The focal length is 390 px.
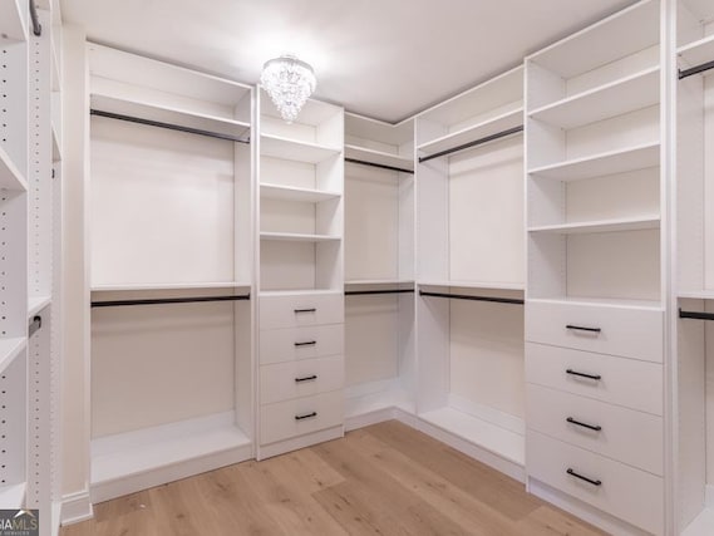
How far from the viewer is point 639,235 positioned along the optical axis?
80.7 inches

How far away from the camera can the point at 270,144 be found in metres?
2.69

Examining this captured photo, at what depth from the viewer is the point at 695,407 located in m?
1.78

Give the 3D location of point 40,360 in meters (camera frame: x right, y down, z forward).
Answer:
(-1.12, 0.33, 1.40)

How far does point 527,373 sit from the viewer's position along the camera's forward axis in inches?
85.7

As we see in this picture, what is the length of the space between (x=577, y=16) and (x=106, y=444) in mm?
3464

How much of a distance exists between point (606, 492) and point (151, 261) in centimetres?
277

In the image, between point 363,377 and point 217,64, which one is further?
point 363,377

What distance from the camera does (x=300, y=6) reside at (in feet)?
6.02

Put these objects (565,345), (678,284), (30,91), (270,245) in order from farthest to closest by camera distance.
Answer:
(270,245) → (565,345) → (678,284) → (30,91)

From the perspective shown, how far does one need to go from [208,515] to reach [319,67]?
253 centimetres

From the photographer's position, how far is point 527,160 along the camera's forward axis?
7.24 feet

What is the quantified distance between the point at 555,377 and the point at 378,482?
1.14 metres

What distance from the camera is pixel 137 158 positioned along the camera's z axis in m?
2.47

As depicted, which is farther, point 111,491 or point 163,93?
point 163,93

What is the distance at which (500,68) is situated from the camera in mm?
2438

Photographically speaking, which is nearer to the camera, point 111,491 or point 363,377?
point 111,491

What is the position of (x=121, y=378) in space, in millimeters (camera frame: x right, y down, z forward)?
(-1442, 676, 2426)

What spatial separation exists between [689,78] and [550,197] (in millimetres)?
783

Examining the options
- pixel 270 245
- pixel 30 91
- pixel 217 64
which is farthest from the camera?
pixel 270 245

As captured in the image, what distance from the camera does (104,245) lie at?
237cm

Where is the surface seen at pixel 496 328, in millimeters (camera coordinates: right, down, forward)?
(1001, 433, 2826)

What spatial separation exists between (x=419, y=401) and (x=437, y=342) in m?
0.47
